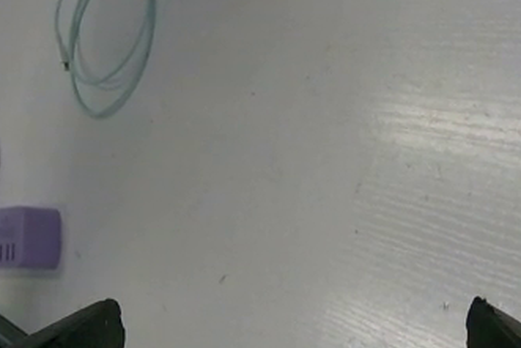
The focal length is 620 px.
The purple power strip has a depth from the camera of 19 inches.
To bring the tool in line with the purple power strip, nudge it left.
